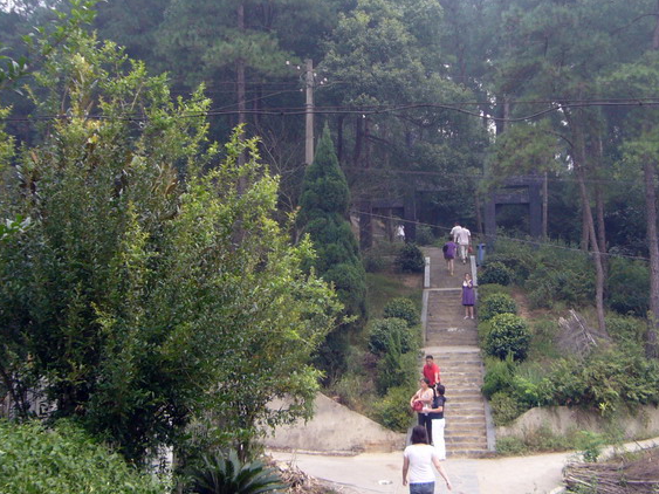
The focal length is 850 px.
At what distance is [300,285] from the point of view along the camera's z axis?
38.4 feet

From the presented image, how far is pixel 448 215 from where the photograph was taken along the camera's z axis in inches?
1570

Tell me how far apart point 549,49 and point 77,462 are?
22.0 m

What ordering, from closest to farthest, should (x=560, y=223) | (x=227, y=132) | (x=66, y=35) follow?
(x=66, y=35) < (x=227, y=132) < (x=560, y=223)

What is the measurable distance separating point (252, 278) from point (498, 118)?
25.7 metres

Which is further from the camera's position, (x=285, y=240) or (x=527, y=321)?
(x=527, y=321)

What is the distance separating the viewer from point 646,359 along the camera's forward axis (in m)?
20.6

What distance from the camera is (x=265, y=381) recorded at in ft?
31.0

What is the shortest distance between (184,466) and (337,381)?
12843 mm

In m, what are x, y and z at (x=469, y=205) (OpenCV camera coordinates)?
(6.54, -1.94, 38.91)

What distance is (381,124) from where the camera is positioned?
35.4 metres

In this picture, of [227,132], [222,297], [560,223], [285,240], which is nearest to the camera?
[222,297]

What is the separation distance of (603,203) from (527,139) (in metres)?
5.85

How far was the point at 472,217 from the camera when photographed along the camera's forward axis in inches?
1543

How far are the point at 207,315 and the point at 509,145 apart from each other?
18.9m

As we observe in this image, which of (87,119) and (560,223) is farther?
(560,223)

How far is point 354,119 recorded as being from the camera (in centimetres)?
3496

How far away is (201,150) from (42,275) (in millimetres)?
22229

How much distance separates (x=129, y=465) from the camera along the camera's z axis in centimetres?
793

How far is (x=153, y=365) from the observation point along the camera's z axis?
8.08 metres

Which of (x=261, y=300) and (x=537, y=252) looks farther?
(x=537, y=252)

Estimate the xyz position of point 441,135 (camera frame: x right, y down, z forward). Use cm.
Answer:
(475, -472, 3535)

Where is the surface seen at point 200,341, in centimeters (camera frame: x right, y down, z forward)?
(-120, 89, 818)
